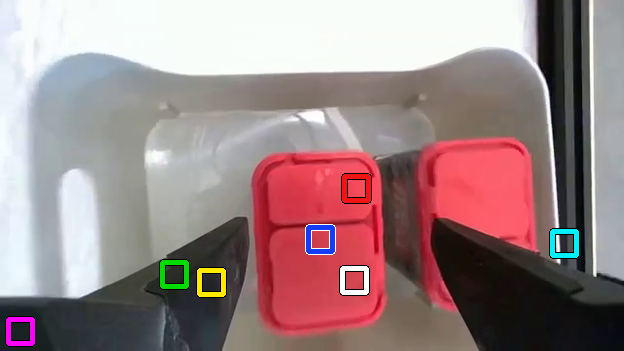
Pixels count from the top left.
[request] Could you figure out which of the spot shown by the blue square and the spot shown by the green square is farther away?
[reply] The spot shown by the blue square
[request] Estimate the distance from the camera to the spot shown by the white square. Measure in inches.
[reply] 4.5 inches
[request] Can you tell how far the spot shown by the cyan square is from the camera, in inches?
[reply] 8.3 inches
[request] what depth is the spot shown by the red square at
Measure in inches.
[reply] 4.6 inches
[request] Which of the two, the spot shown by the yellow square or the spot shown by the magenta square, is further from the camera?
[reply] The spot shown by the yellow square
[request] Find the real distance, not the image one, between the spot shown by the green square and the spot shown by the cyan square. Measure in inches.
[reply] 9.6 inches
